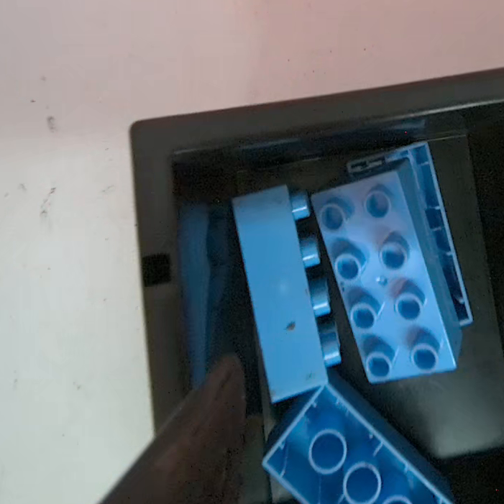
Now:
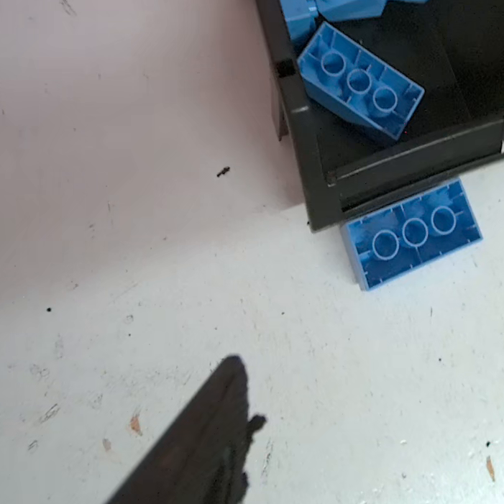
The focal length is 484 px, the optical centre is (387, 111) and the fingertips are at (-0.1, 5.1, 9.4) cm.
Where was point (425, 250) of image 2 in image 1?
out of view
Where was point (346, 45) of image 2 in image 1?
[354, 426]
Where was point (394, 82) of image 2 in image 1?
[416, 494]
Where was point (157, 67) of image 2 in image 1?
[94, 374]
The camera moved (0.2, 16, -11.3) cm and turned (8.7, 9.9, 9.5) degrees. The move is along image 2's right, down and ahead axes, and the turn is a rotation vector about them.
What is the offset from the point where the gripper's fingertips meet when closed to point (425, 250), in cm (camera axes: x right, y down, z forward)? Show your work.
In image 1: out of view, so can't triangulate
Depth by eye: about 23.9 cm
Right of the camera: about 1.9 cm
Down from the camera: about 6.4 cm
From the fingertips = (right, down, depth) - fingertips = (1.9, 6.4, 23.9) - (-0.1, 5.1, 9.4) = (2.0, 1.3, 14.5) cm
Would the fingertips close on that exact spot? no
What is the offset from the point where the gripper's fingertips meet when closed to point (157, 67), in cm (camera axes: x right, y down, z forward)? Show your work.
In image 1: (94, 374)
Lens distortion: small
Without the rotation = (94, 374) rotated by (-8.7, -9.9, -9.5) degrees = (-12, 592)
Parallax in y = 592 - 67 = 525 px
Pixels from centre = 592 - 111 = 481 px
Depth = (focal length * move down - pixels from centre * move ahead) / parallax = (484 * 16 - 481 * (-11.3)) / 525 = (7744 - (-5435.3)) / 525 = 13179.3 / 525 = 25.1 cm
Right of the camera: about -12.0 cm
Down from the camera: about -2.1 cm
From the fingertips = (right, down, depth) - fingertips = (-12.0, -2.1, 25.1) - (-0.1, 5.1, 9.4) = (-11.9, -7.2, 15.7) cm
Would the fingertips close on that exact spot? no
